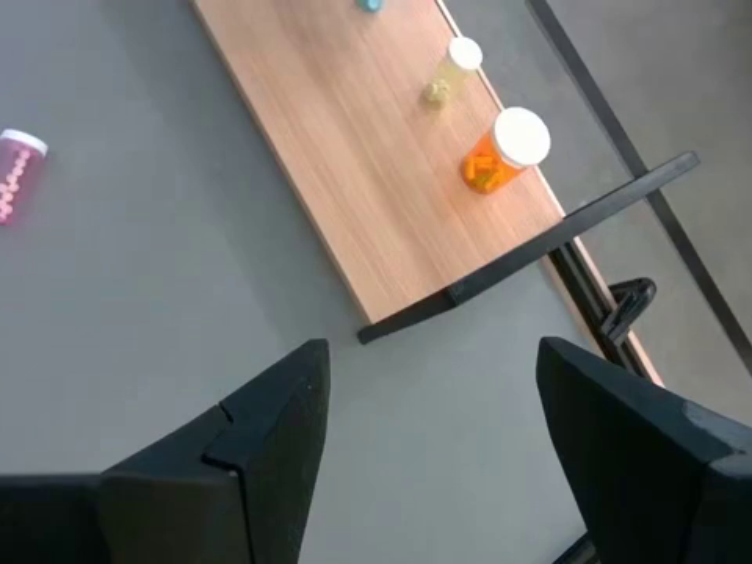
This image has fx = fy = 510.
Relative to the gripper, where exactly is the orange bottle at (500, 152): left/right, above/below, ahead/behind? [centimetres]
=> right: 6.1 centimetres, up: 1.3 centimetres and forward: 27.4 centimetres
